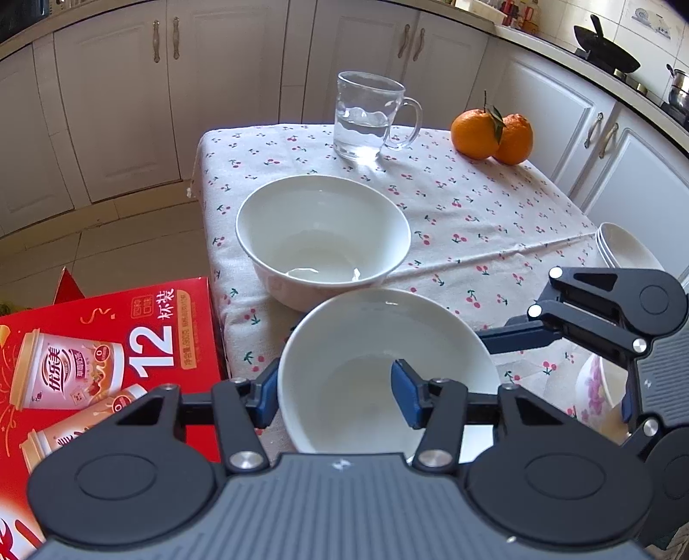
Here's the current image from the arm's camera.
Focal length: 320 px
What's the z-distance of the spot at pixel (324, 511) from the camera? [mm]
roughly 41 millimetres
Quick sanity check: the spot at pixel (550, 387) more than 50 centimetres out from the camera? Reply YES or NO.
NO
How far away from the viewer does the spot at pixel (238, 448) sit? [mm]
roughly 62 millimetres
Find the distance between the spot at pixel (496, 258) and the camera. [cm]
roughly 29.1 centimetres
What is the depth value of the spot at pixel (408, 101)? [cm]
roughly 32.7 centimetres
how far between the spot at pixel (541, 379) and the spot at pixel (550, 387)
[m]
roughly 0.011 metres
